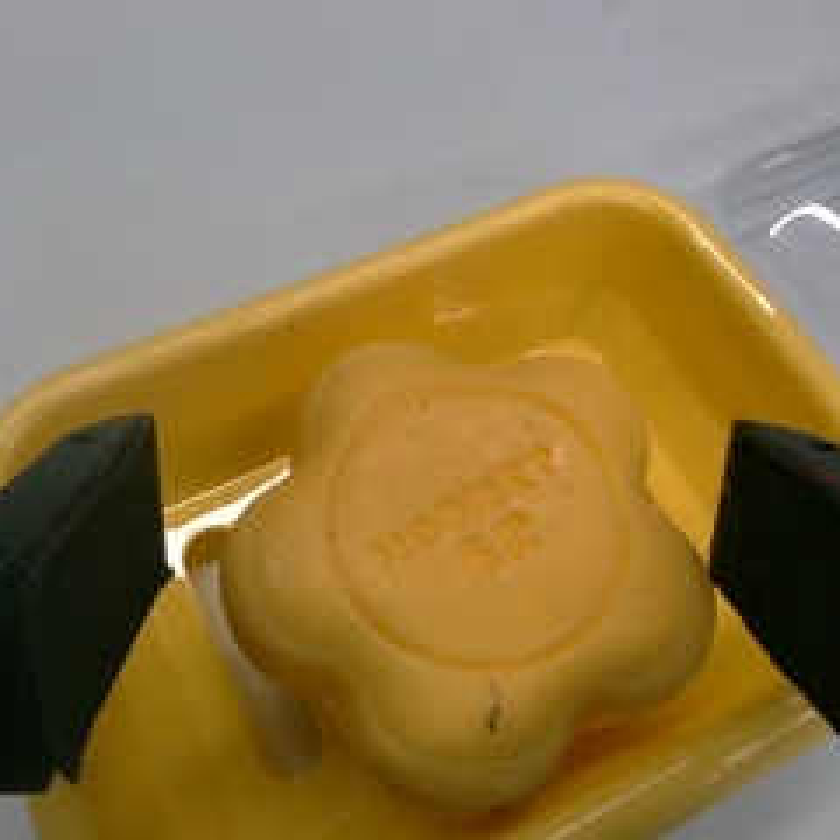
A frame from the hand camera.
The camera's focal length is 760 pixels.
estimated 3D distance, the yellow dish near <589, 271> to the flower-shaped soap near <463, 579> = 3 inches
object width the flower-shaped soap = 2 inches
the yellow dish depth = 6 inches
